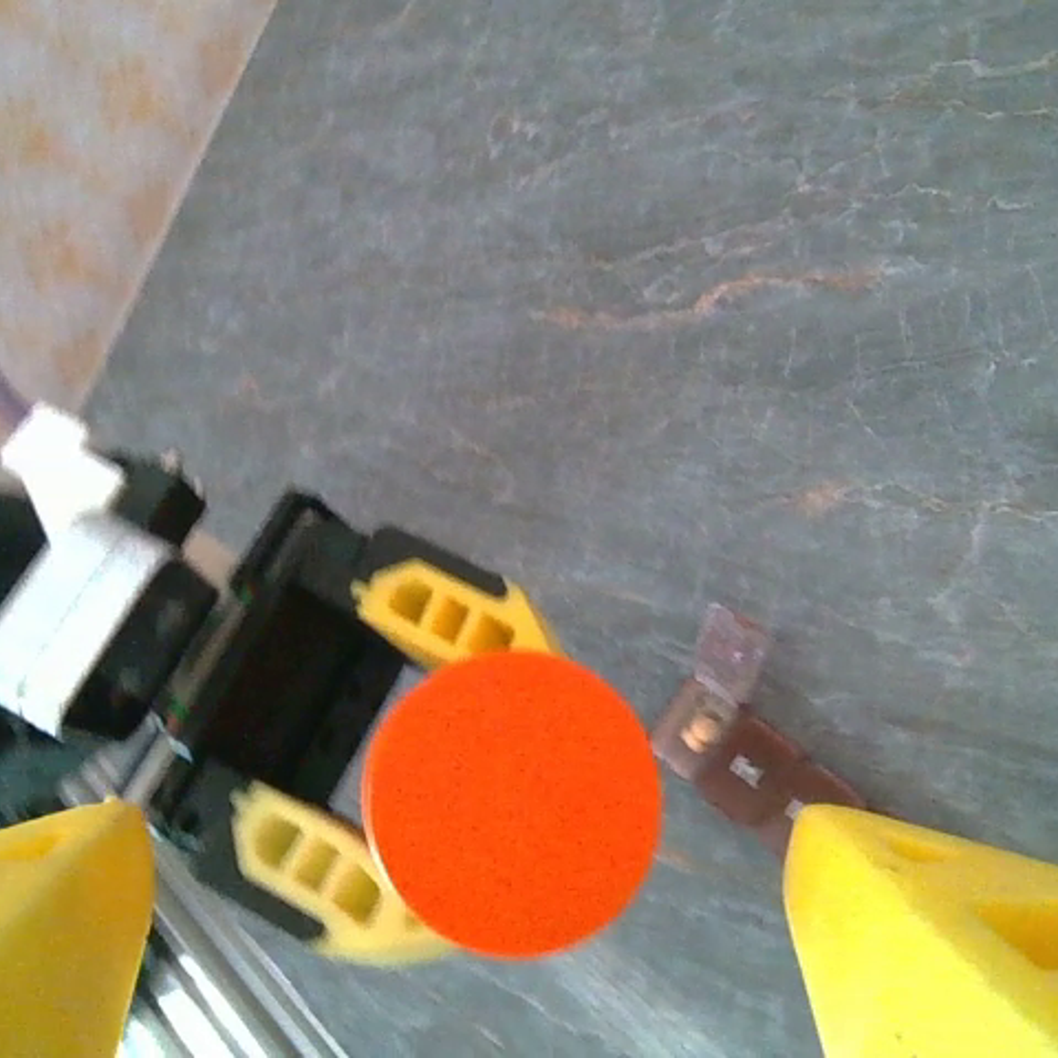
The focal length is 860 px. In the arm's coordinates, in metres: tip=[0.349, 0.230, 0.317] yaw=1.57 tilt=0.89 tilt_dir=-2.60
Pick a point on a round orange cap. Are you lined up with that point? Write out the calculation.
Round orange cap: at (514, 801)
Spot straight below the gripper: (669, 816)
Offset right in the image ≈ -0.021 m
Offset up in the image ≈ 0.003 m
Image right, in the arm's axes = (cos(yaw), sin(yaw)) = (cos(1.57), sin(1.57)) = (0.001, 1.000)
Image up, in the arm's axes = (-sin(yaw), cos(yaw)) = (-1.000, 0.001)
Move = offset right × image right + offset up × image up = -0.021 × (0.001, 1.000) + 0.003 × (-1.000, 0.001) = (-0.003, -0.021) m
New position = tip + move = (0.349, 0.230) + (-0.003, -0.021) = (0.346, 0.209) m
Distance to move = √((-0.003)² + (-0.021)²) = 0.021 m
Lined up (within 0.02 m)? 0.021 ≥ 0.02, so no
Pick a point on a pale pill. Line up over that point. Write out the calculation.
Pale pill: at (704, 726)
Spot straight below the gripper: (669, 816)
Offset right in the image ≈ -0.065 m, ignoring height (the point only appears right of the landing spot because of the viewpoint)
Offset up in the image ≈ 0.024 m
Image right, in the arm's axes = (cos(yaw), sin(yaw)) = (cos(1.57), sin(1.57)) = (0.001, 1.000)
Image up, in the arm's axes = (-sin(yaw), cos(yaw)) = (-1.000, 0.001)
Move = offset right × image right + offset up × image up = -0.065 × (0.001, 1.000) + 0.024 × (-1.000, 0.001) = (-0.024, -0.065) m
New position = tip + move = (0.349, 0.230) + (-0.024, -0.065) = (0.325, 0.165) m
Distance to move = √((-0.024)² + (-0.065)²) = 0.069 m
Already lined up (within 0.02 m)? 0.069 ≥ 0.02, so no
